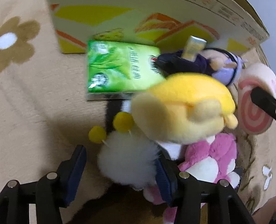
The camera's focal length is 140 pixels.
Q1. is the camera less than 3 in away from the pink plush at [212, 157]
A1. No

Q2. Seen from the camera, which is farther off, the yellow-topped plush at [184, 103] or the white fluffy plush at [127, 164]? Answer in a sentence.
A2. Given the yellow-topped plush at [184, 103] and the white fluffy plush at [127, 164], the farther one from the lens is the white fluffy plush.

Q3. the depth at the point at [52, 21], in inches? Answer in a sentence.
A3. The camera is separated from the point at [52, 21] by 3.2 in.

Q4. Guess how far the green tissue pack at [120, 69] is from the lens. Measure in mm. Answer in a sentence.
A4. The camera sees the green tissue pack at [120, 69] at a depth of 115 mm.

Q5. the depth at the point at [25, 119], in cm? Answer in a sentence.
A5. The depth of the point at [25, 119] is 10.7 cm.

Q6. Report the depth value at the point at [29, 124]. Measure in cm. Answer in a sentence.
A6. The point at [29, 124] appears at a camera distance of 10.8 cm.

